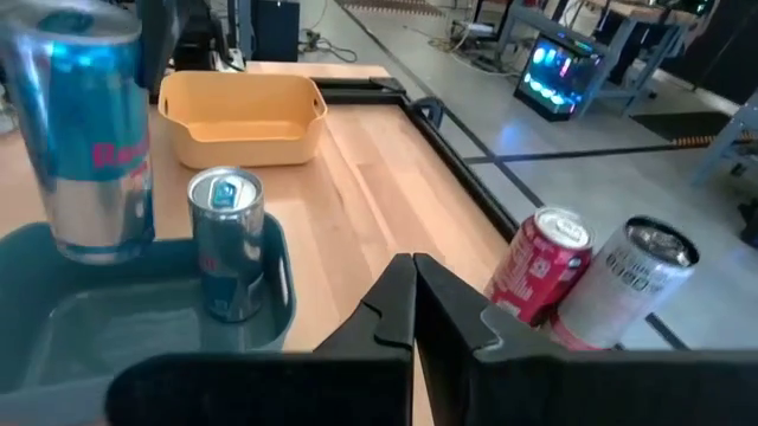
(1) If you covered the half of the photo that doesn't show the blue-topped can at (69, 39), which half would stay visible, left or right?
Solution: left
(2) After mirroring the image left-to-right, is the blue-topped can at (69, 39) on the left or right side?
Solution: right
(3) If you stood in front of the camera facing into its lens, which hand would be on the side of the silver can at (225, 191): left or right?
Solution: right
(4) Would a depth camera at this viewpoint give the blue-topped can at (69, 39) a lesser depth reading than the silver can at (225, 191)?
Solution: yes
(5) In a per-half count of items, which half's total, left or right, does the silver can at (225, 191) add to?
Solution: left
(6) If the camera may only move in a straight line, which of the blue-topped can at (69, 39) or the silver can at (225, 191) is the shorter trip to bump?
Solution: the blue-topped can
